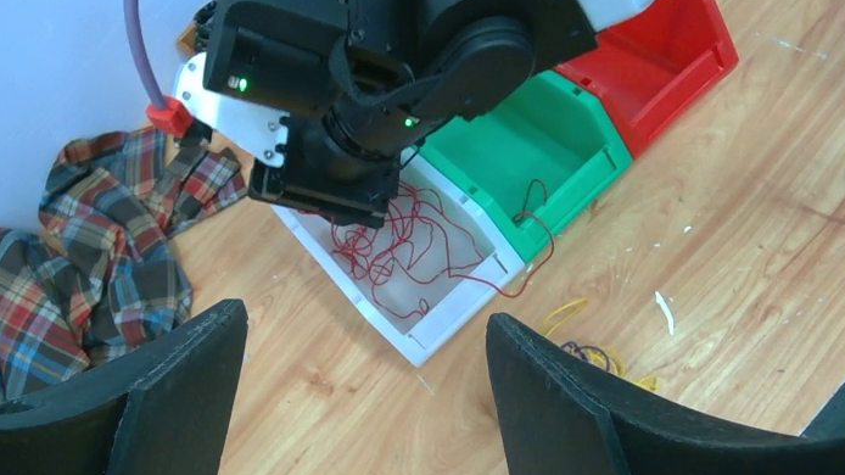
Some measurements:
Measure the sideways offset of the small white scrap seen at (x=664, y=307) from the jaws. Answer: right by 22.8 centimetres
